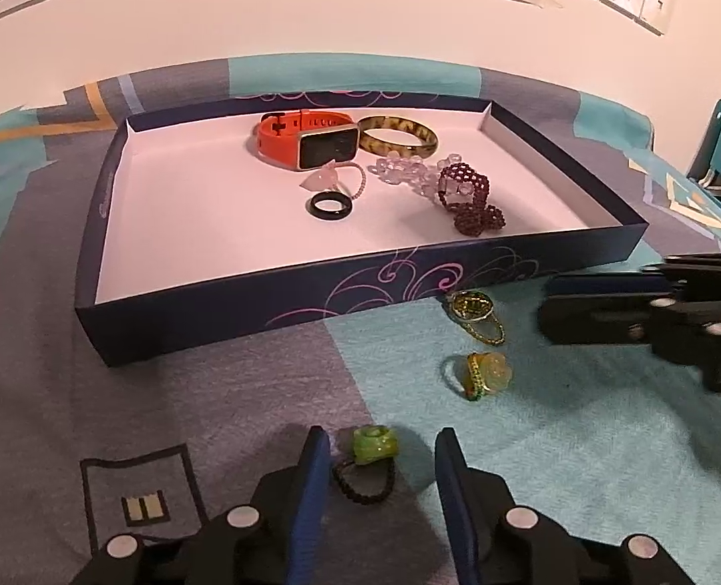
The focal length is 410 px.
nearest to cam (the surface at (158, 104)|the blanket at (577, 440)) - the blanket at (577, 440)
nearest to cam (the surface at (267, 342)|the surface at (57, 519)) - the surface at (57, 519)
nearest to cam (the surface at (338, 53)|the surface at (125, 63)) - the surface at (125, 63)
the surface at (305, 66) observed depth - 32.0 cm
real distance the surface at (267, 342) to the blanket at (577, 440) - 12.7 cm
